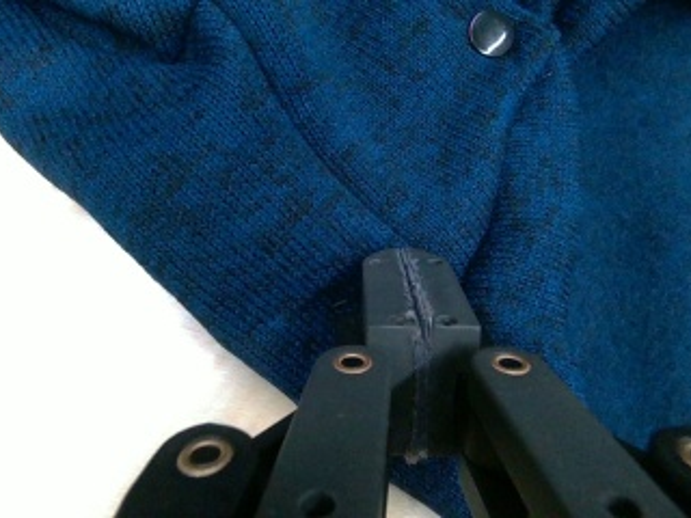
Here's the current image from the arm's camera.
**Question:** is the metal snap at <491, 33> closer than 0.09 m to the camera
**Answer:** no

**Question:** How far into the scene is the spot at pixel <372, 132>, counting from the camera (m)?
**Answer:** roughly 0.112 m

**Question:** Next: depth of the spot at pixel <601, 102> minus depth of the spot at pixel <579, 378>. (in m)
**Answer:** roughly 0.036 m

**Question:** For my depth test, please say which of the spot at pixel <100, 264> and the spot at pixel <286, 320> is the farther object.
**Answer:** the spot at pixel <100, 264>

